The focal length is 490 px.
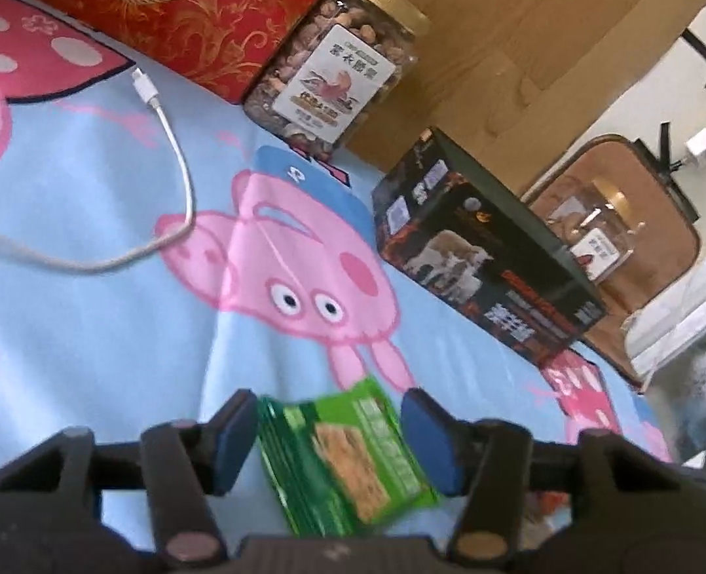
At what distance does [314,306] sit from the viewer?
0.254 m

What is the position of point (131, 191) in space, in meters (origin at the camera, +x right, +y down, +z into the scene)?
(-0.106, -0.046, 0.214)

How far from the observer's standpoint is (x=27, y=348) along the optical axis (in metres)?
0.132

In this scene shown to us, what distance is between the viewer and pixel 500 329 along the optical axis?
1.272 feet

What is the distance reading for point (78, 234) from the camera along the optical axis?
0.174 m

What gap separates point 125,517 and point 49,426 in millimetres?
36

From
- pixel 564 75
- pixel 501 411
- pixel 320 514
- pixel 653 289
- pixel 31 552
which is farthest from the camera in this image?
pixel 653 289

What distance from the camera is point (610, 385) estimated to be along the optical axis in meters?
0.551

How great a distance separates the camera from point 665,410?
73.1cm

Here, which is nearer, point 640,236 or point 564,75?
point 564,75

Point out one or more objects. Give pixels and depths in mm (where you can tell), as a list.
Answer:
- sheet (96, 348): 151 mm
- white cable (92, 265)

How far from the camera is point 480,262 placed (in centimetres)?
35.0

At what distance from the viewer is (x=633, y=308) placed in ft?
2.519

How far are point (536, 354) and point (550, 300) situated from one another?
5.9 cm

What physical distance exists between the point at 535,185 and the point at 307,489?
0.549 metres

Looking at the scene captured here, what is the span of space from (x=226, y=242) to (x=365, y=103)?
0.665 ft

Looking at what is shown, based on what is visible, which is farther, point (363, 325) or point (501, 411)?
point (501, 411)

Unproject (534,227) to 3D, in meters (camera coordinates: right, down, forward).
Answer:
(0.182, -0.060, 0.465)
